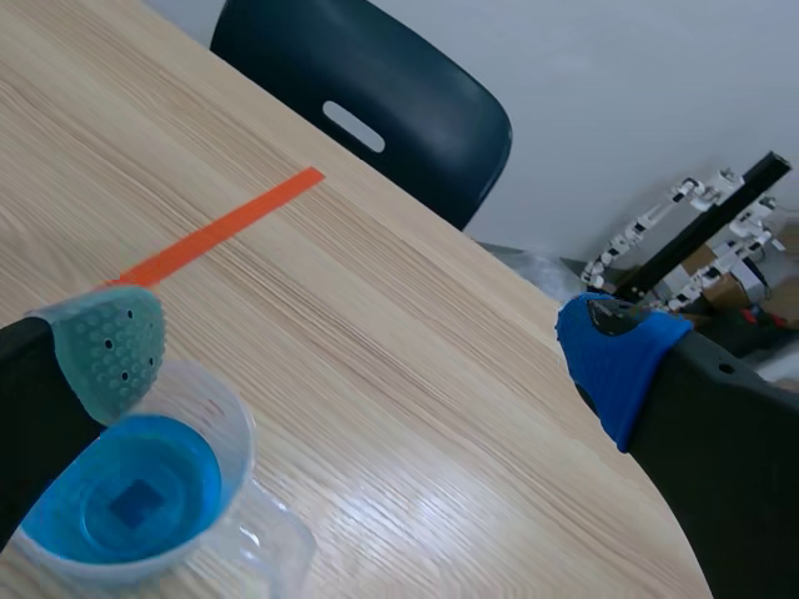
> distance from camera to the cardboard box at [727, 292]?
Approx. 1.782 m.
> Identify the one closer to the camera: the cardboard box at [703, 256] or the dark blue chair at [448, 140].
The dark blue chair.
